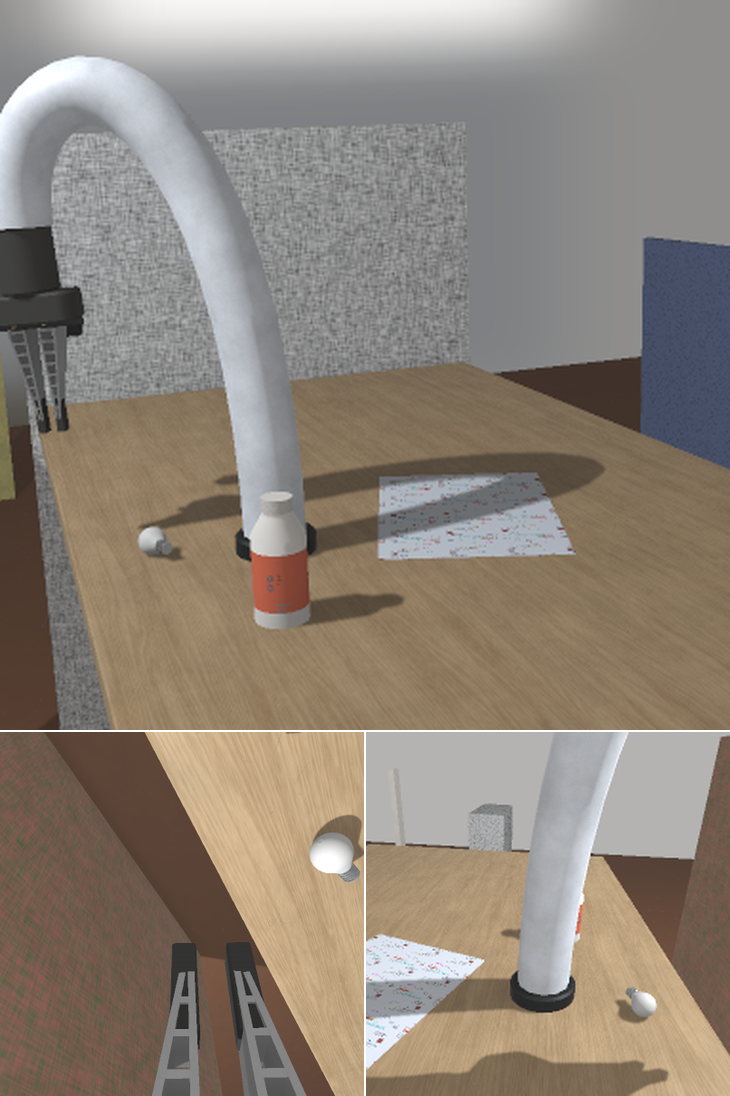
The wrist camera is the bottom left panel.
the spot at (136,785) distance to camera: 103.2 cm
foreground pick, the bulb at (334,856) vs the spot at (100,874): the bulb at (334,856)
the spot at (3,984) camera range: 45.3 cm
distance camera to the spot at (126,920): 92.3 cm
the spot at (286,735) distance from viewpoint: 20.7 cm
